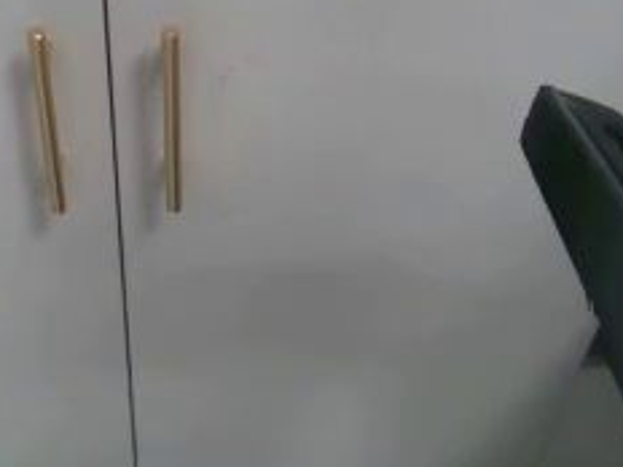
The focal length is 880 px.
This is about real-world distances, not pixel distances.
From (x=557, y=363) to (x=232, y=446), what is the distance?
0.324 meters

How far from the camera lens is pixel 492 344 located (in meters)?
0.845

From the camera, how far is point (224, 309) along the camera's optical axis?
2.495 ft

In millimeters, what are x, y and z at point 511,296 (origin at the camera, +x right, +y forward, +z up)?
(164, 798, -51)

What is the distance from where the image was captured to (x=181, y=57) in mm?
559

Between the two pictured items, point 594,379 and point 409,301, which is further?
point 594,379

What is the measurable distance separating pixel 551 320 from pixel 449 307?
9.7 centimetres

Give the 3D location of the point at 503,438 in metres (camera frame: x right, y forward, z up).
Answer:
(0.189, 0.970, -0.207)

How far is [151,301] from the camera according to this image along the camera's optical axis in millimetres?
738

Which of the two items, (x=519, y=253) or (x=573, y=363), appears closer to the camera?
(x=519, y=253)

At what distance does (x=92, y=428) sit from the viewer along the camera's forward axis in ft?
2.845

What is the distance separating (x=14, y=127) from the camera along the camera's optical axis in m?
0.578

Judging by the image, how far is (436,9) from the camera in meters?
0.567

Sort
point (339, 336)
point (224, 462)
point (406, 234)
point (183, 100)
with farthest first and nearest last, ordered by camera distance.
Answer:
point (224, 462) → point (339, 336) → point (406, 234) → point (183, 100)

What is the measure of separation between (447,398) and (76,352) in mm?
363

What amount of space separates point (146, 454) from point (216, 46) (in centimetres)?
51.6

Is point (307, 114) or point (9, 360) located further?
point (9, 360)

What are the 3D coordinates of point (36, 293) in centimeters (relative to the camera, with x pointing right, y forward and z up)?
(-22.9, 70.9, -5.1)

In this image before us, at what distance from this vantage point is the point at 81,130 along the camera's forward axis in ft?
1.940

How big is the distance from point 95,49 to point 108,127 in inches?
2.63

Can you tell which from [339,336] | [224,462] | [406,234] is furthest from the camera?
[224,462]

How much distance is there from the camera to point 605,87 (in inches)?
25.10

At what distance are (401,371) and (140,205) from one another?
329mm
